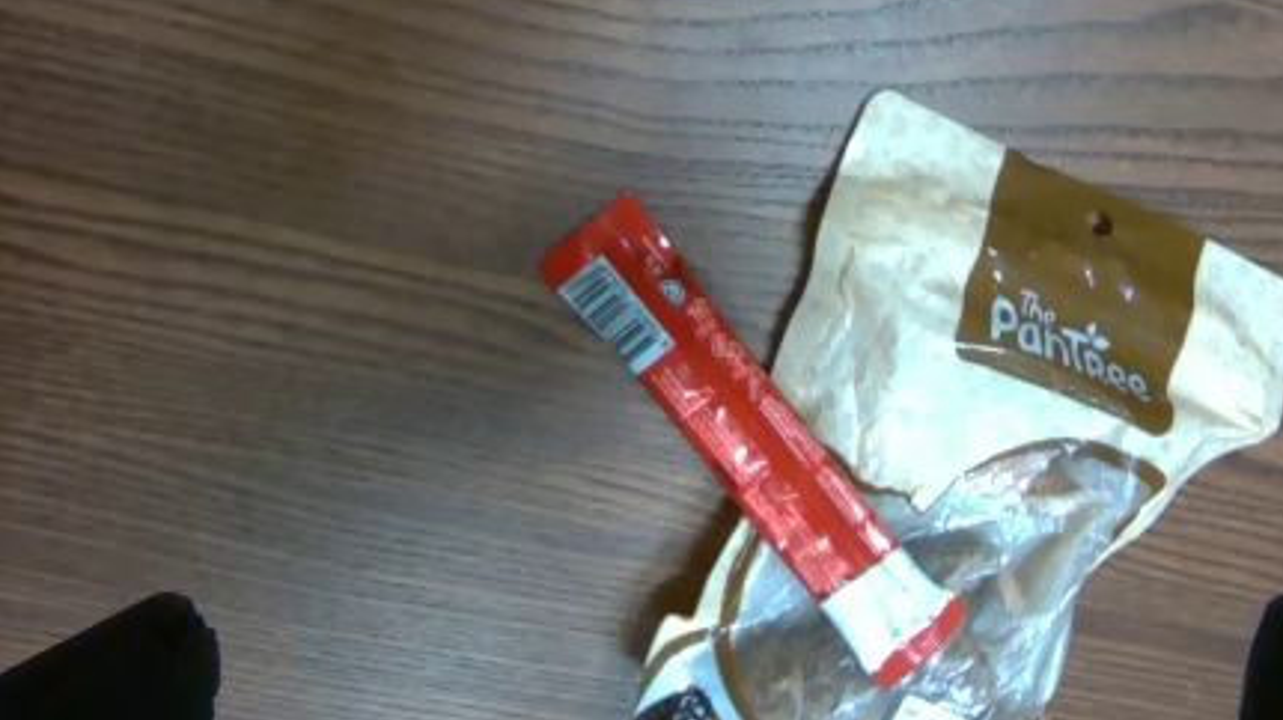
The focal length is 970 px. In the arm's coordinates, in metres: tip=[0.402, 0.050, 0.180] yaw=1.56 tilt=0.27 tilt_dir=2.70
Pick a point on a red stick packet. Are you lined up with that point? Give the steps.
Red stick packet: pixel (614, 272)
Going straight down, the gripper lands at: (639, 295)
Offset right in the picture ≈ -0.006 m
Offset up in the picture ≈ 0.006 m
Picture right, in the arm's axes = (cos(yaw), sin(yaw)) = (cos(1.56), sin(1.56)) = (0.011, 1.000)
Picture up, in the arm's axes = (-sin(yaw), cos(yaw)) = (-1.000, 0.011)
Move = offset right · picture right + offset up · picture up = -0.006 · (0.011, 1.000) + 0.006 · (-1.000, 0.011) = (-0.006, -0.006) m
New position = tip + move = (0.402, 0.050) + (-0.006, -0.006) = (0.396, 0.044) m
Distance to move = √((-0.006)² + (-0.006)²) = 0.008 m
Lined up (within 0.02 m)? 0.008 < 0.02, so yes
